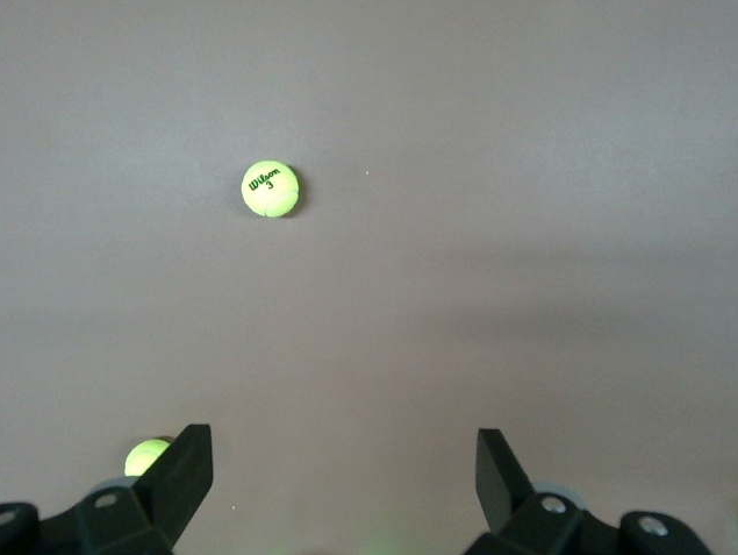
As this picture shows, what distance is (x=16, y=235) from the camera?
606 millimetres

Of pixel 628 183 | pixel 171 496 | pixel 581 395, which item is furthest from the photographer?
pixel 581 395

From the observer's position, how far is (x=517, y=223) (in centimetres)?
60.0

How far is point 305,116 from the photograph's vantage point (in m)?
0.578

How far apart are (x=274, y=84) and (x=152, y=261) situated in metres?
0.285

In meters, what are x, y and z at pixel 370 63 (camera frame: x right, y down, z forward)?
(0.002, -0.268, 0.566)

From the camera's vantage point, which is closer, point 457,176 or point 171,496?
point 171,496

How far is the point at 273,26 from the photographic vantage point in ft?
1.836

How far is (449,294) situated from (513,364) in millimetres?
138

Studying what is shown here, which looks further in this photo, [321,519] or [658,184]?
[321,519]

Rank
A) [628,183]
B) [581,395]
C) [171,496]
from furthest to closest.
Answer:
[581,395]
[628,183]
[171,496]

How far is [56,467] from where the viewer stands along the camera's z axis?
0.665 metres

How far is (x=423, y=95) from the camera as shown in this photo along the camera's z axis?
22.55 inches

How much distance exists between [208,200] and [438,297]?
0.334m

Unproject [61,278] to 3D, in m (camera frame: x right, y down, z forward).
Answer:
(-0.422, 0.002, 0.616)

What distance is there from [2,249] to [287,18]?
488 mm

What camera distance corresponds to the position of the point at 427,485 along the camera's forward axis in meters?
0.666

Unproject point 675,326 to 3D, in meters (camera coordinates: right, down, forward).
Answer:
(0.431, 0.069, 0.622)

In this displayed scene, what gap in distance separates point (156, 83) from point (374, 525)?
2.268 ft

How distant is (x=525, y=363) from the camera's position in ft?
2.075

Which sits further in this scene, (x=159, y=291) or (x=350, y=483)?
(x=350, y=483)

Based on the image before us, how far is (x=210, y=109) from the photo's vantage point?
22.73 inches

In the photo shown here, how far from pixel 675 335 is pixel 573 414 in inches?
7.11
